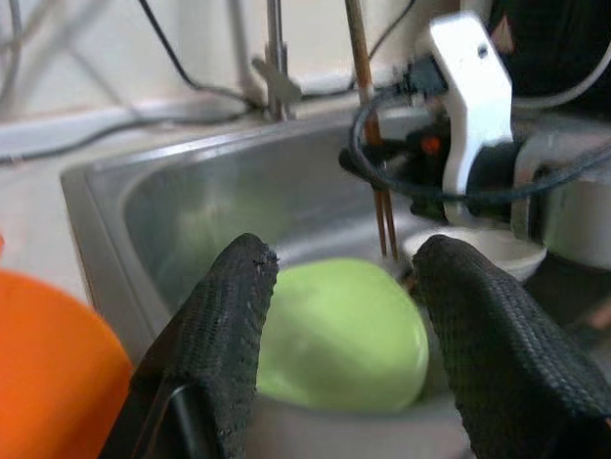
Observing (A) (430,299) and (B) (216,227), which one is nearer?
(A) (430,299)

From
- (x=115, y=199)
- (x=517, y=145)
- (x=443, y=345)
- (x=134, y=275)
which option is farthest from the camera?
(x=115, y=199)

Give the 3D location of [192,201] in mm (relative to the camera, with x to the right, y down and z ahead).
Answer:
(-122, -30, 429)

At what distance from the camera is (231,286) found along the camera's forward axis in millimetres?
76

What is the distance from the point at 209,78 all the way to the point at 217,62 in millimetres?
23

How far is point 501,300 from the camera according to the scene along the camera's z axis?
0.224ft

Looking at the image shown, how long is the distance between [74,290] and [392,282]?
0.337 metres

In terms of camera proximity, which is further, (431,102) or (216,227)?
(216,227)

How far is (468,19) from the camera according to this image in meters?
0.204

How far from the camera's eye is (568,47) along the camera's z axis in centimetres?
47.8

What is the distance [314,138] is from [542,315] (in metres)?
0.465

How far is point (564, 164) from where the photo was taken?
17.0cm

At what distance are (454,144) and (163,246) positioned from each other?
28.6cm

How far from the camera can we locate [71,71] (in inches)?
16.98

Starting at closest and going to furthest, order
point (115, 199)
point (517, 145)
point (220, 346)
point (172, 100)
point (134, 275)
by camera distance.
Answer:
point (220, 346)
point (517, 145)
point (134, 275)
point (115, 199)
point (172, 100)

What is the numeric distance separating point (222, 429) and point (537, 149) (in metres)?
0.184

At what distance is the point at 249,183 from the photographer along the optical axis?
1.569ft

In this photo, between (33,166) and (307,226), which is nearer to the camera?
(33,166)

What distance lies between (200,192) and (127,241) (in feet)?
0.533

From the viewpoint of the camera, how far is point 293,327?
0.419 meters

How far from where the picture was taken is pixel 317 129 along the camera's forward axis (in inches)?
20.05

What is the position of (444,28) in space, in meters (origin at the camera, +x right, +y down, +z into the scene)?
(0.069, -0.100, 0.195)

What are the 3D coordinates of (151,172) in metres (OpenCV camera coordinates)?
(-0.152, -0.055, 0.392)
